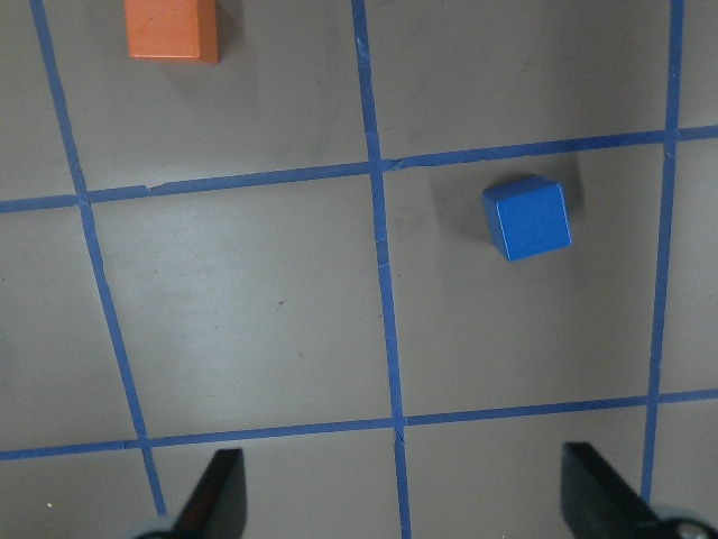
Please determine how far apart the blue block at 526,217 and point 220,337 are. Reply in plain English. Close to 11.0 inches.
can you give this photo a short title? two blocks on a taped grid
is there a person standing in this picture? no, there's nobody in view.
Is point 190,336 nearer to the point the photo was taken from than point 219,51? (yes/no) No.
Which one is more in the foreground, the blue block at 526,217 or point 371,332? Reply in plain English. The blue block at 526,217 is nearer.
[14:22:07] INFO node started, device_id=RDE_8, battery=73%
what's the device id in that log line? the device id is RDE_8.
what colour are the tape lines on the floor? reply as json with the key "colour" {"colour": "blue"}
I'd like the distance from the camera to point 220,337. Reply in plain English. It's 18.4 inches away.
